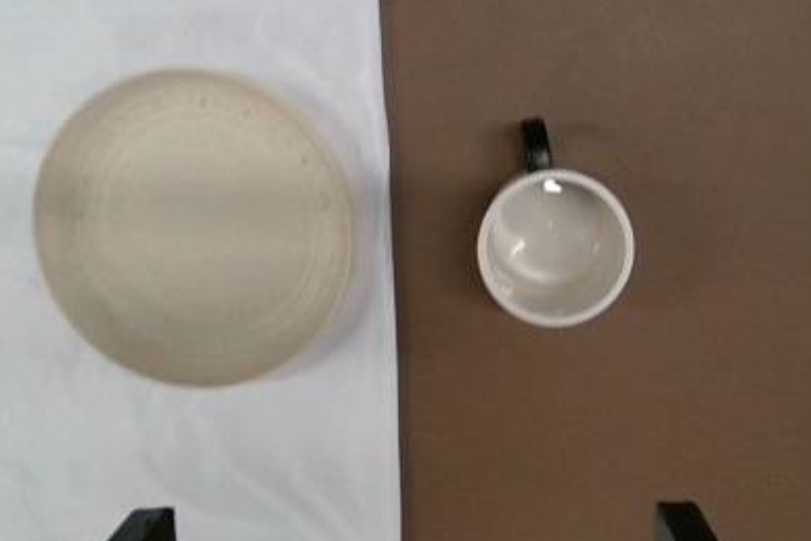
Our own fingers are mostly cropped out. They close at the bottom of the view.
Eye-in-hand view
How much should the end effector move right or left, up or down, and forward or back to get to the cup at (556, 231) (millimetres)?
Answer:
right by 75 mm, up by 7 mm, forward by 407 mm
